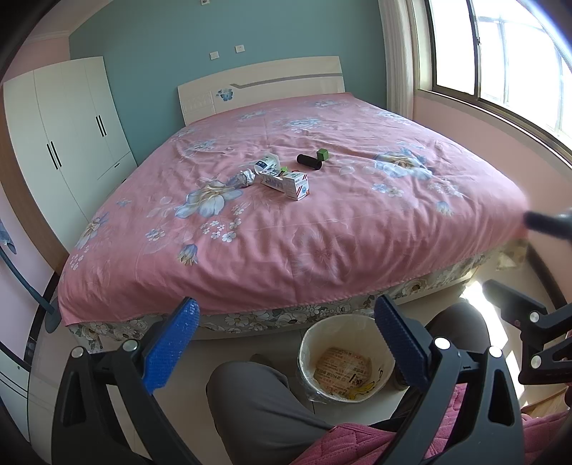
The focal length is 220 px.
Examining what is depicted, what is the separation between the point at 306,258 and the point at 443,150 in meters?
0.762

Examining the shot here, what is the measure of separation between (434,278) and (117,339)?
1061 millimetres

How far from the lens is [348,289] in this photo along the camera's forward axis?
481mm

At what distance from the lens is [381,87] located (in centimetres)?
196.7

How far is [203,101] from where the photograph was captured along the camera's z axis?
6.267 ft

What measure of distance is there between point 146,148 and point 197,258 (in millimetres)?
2658

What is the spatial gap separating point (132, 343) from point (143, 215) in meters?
0.707

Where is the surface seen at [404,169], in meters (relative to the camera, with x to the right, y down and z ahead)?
(0.364, -0.215, 0.595)

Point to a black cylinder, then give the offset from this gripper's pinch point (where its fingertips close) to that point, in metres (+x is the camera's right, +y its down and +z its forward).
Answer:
(309,160), offset (0.068, -0.280, 0.537)

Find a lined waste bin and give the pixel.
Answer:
(345, 361)

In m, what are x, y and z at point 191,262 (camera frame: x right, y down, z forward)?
(-0.208, 0.053, 0.434)

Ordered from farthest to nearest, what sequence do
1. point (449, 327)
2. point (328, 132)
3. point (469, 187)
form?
1. point (328, 132)
2. point (469, 187)
3. point (449, 327)

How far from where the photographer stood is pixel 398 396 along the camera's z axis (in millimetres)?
560

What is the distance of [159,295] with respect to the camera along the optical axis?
43.3 centimetres

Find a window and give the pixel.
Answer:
[501,54]

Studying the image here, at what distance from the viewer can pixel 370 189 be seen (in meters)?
0.516

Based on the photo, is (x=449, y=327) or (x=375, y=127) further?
(x=375, y=127)

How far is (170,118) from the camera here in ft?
6.615

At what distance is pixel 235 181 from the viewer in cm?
67.5

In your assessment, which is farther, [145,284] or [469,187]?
[469,187]

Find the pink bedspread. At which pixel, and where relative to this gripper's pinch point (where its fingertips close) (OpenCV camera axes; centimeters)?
(286, 229), offset (-0.4, -5.2, 33.1)

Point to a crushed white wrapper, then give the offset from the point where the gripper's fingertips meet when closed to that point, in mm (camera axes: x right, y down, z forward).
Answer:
(247, 177), offset (-116, -207, 474)
